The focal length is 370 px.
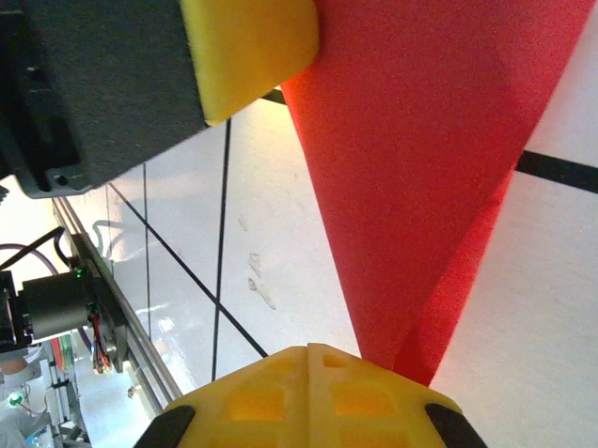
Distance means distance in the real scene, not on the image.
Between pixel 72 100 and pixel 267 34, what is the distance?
1.80 inches

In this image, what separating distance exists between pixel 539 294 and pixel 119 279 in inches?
13.32

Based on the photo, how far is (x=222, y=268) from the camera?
170mm

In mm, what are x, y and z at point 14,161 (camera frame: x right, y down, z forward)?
(-70, -16, 91)

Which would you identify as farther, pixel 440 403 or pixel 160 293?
pixel 160 293

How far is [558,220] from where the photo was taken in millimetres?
65

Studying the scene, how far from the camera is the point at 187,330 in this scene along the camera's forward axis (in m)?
0.218

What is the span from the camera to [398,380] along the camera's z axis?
2.75 inches

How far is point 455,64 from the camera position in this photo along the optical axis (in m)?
0.073

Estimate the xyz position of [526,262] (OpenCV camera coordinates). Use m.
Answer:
(0.043, 0.007, 0.070)

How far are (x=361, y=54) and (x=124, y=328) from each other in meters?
0.337

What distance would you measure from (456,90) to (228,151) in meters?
0.096

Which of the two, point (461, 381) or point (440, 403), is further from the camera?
point (461, 381)

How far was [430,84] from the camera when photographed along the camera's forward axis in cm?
7.7

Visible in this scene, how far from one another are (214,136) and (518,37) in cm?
11.7

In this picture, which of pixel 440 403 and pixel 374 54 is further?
pixel 374 54

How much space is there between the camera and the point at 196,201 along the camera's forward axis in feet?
0.592

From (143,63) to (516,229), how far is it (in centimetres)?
8.3

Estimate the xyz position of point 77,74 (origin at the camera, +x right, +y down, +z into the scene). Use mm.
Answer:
(-47, -32, 78)

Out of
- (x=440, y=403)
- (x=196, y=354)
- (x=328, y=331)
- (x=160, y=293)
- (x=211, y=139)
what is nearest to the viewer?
(x=440, y=403)

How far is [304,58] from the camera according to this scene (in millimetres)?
96

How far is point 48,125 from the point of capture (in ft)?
0.303

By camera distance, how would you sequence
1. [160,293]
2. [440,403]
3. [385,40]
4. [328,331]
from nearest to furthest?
[440,403] < [385,40] < [328,331] < [160,293]
